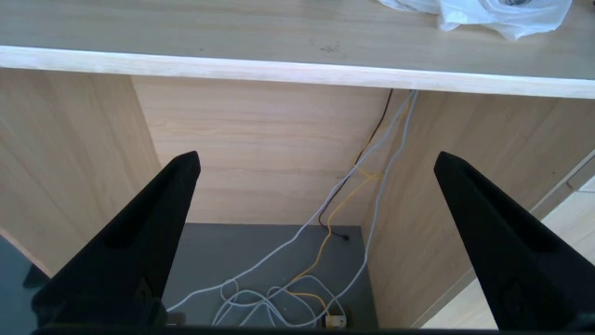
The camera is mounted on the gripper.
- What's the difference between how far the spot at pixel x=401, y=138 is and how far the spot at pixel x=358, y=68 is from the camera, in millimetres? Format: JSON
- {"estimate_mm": 619}
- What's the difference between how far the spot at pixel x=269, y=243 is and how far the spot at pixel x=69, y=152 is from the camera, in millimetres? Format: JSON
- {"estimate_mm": 630}
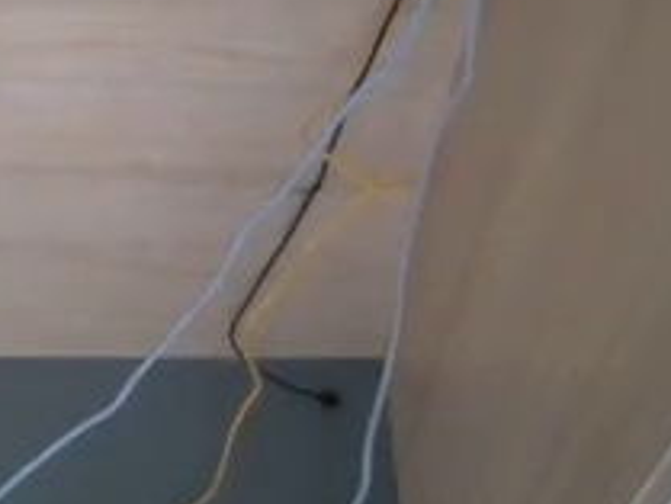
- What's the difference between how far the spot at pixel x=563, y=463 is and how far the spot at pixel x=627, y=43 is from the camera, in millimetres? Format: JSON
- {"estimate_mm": 106}
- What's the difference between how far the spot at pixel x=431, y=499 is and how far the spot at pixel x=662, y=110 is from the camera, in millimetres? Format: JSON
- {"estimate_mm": 484}
